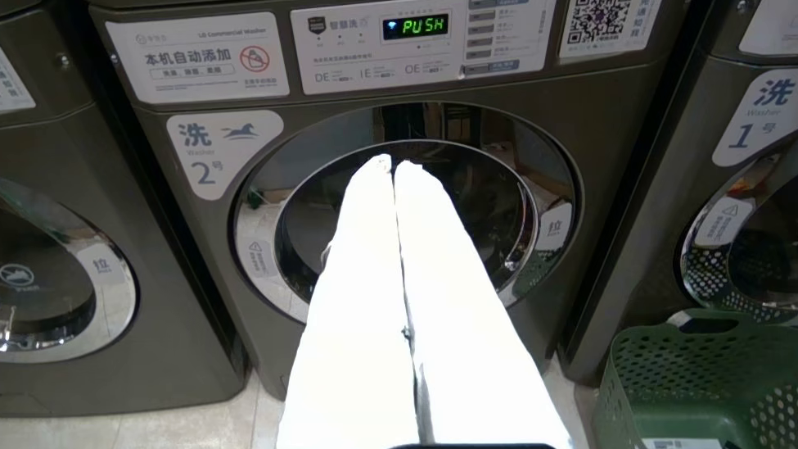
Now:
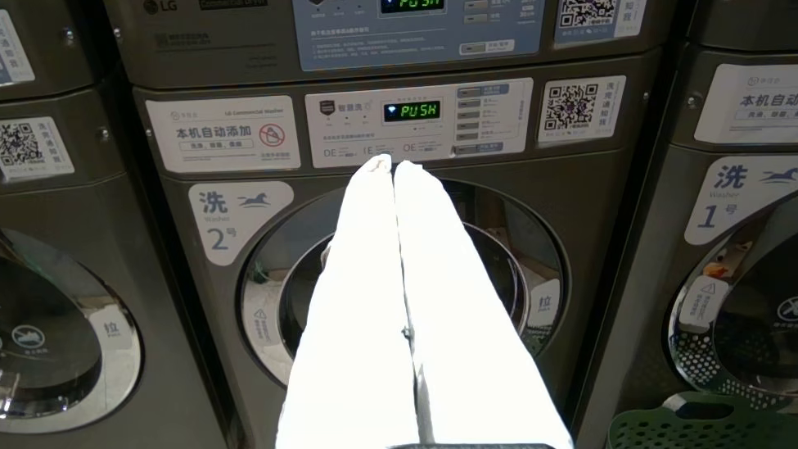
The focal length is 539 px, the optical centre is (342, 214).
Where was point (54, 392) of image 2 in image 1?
[52, 324]
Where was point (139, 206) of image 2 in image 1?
[114, 139]
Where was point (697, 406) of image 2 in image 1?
[701, 322]
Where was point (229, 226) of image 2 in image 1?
[215, 159]
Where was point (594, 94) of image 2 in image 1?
[629, 0]
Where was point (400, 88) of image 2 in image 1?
[402, 0]
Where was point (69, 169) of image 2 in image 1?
[30, 103]
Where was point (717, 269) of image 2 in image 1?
[739, 186]
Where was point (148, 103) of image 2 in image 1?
[108, 25]
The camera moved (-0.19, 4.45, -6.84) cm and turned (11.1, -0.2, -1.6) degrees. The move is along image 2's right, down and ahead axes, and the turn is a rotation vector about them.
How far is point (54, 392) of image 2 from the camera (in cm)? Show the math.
Match in image 1: (52, 324)
Lens distortion: small
Without the rotation = (52, 324) rotated by (-11.1, 0.2, 1.6) degrees = (33, 430)
Disparity in y = 430 − 392 = 38 px
Pixels from centre = 430 − 214 = 216 px
Depth = (focal length × move down − pixels from centre × move ahead) ÷ disparity = (539 × 4.45 − 216 × (-6.84)) ÷ 38 = (2398.55 − (-1477.44)) ÷ 38 = 3875.99 ÷ 38 = 102.0 cm
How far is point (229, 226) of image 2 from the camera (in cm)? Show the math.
Match in image 1: (215, 159)
Lens distortion: small
Without the rotation = (215, 159) rotated by (-11.1, 0.2, 1.6) degrees = (217, 260)
Disparity in y = 260 − 226 = 34 px
Pixels from centre = 260 − 214 = 46 px
Depth = (focal length × move down − pixels from centre × move ahead) ÷ disparity = (539 × 4.45 − 46 × (-6.84)) ÷ 34 = (2398.55 − (-314.64)) ÷ 34 = 2713.19 ÷ 34 = 79.8 cm
